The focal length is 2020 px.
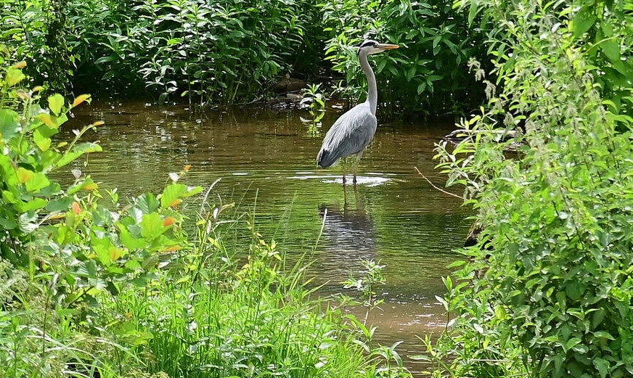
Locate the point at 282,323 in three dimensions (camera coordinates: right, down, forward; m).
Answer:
(-0.10, 0.41, 6.13)

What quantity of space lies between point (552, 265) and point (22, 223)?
5.37 ft

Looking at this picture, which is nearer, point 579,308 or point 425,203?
point 579,308

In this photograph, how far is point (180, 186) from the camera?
525 cm

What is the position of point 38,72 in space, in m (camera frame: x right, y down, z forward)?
(-2.27, -0.95, 16.47)

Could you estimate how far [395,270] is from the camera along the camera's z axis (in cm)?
1145

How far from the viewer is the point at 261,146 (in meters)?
18.5

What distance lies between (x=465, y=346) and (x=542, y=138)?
146 centimetres

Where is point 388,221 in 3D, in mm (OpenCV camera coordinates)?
(481, 220, 13602)

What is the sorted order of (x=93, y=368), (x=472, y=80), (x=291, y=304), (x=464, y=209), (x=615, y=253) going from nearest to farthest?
1. (x=93, y=368)
2. (x=615, y=253)
3. (x=291, y=304)
4. (x=464, y=209)
5. (x=472, y=80)

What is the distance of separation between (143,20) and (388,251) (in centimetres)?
1239

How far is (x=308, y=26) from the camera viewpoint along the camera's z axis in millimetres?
25436

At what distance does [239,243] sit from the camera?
472 inches

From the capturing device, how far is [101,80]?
24.2m

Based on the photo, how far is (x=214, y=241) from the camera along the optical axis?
6.66 metres

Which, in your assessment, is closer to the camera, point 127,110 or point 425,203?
point 425,203

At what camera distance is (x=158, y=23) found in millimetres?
24154

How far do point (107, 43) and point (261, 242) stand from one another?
1741 cm

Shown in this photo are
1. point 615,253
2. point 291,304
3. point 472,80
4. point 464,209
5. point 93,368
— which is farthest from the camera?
point 472,80

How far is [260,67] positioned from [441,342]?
1575 cm

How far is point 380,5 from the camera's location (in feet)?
71.1

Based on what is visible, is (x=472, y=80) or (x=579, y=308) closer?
(x=579, y=308)

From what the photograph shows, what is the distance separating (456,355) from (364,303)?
44 cm
